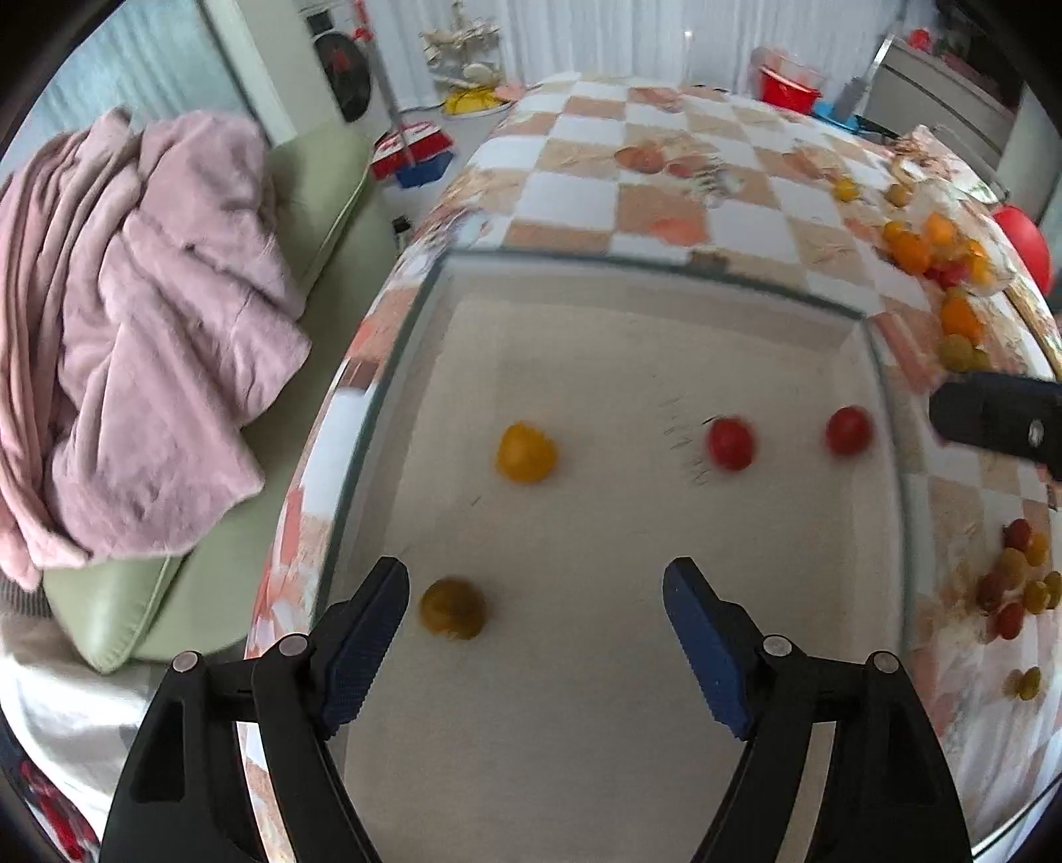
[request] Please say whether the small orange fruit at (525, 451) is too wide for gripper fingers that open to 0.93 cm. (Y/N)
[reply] Y
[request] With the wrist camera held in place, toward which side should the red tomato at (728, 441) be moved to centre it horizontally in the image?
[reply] left
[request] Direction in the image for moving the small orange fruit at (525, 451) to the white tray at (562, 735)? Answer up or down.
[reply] down
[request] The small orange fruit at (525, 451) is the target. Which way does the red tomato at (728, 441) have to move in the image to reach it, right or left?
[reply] left
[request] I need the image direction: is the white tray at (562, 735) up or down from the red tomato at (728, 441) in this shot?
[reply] down
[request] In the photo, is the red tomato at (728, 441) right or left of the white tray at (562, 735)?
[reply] right
